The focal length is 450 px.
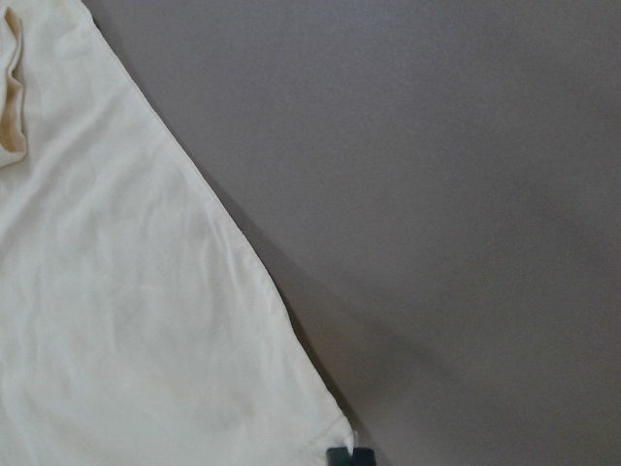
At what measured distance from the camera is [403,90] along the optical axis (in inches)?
7.27

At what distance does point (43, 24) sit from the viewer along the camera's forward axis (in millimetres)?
251

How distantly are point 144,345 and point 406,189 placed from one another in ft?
0.470

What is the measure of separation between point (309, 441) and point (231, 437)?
3.9cm

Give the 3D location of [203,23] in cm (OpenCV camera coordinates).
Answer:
(-5.3, -10.2, 21.9)

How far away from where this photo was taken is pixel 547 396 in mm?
161

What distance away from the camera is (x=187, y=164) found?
0.709 feet

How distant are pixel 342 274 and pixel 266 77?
3.80 inches

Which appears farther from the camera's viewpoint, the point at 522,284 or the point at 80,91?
the point at 80,91

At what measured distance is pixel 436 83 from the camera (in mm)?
180

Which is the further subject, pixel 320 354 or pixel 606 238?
pixel 320 354

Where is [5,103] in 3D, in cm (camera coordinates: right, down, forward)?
(-17.1, -7.1, 24.9)

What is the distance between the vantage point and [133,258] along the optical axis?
221 mm

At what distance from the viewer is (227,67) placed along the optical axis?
0.699 feet

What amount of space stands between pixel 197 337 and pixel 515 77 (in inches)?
6.81

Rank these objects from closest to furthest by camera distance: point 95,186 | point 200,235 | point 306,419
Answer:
1. point 306,419
2. point 200,235
3. point 95,186

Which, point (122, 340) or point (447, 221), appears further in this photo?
point (122, 340)

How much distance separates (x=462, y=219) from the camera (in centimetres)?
17.4

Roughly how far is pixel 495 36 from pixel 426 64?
0.027 meters

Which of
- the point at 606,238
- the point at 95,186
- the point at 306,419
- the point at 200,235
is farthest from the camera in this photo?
the point at 95,186

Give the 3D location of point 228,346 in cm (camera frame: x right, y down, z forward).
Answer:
(-3.7, 5.1, 20.1)

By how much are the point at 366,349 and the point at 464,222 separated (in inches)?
2.52

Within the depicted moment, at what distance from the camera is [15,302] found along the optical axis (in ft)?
0.798
